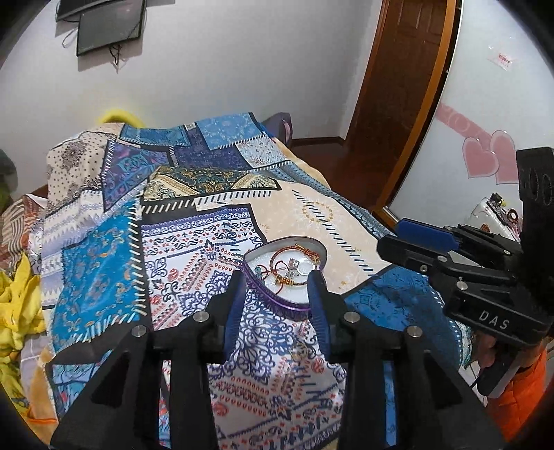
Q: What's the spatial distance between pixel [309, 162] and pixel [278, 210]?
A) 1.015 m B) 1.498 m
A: B
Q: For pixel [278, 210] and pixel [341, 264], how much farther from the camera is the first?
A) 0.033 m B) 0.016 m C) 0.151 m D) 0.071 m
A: D
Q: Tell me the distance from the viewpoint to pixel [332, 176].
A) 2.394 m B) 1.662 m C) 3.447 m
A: B
